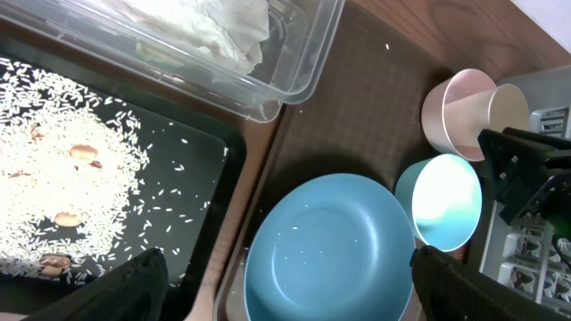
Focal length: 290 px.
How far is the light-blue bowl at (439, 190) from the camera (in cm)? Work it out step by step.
Real span ~ 11.6 cm
Opposite edges: (423, 161), (464, 243)
Apparent span = sqrt((464 - 423)**2 + (243 - 161)**2) = 92 px
Distance from the camera = focal length * real span / apparent span = 290 * 11.6 / 92 = 36.6 cm
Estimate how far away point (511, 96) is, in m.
0.337
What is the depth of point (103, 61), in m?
0.256
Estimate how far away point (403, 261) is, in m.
0.334
